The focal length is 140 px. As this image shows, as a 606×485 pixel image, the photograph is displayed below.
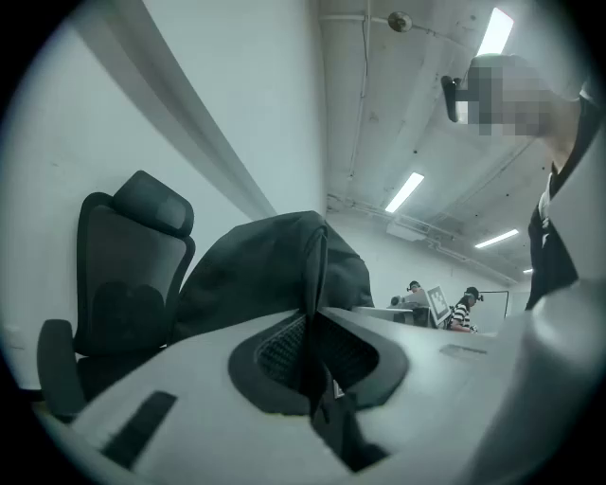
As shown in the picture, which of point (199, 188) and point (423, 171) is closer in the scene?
point (199, 188)

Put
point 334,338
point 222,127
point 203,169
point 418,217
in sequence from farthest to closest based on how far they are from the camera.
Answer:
point 418,217
point 203,169
point 222,127
point 334,338

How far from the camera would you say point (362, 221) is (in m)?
3.496

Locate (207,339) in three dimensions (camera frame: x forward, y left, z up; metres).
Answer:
(0.058, 0.051, -0.053)

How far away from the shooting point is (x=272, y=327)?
77mm

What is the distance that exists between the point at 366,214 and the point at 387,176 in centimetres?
129.7

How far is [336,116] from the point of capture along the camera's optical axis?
153.4 cm

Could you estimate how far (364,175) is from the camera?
237.1 centimetres

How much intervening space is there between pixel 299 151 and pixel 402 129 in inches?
57.36

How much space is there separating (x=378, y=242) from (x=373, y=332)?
3.664 meters

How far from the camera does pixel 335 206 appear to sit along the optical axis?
137.79 inches

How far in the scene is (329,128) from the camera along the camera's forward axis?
68.31 inches

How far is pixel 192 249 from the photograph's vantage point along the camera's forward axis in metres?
0.619

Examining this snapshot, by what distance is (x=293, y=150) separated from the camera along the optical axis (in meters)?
1.185

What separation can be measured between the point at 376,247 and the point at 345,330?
360.7cm

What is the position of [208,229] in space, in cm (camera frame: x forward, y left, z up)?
(81.2, 61.1, 7.0)

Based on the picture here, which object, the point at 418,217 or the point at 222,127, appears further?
the point at 418,217

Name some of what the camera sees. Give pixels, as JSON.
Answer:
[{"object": "bag", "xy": [275, 270]}, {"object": "chair", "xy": [123, 275]}]
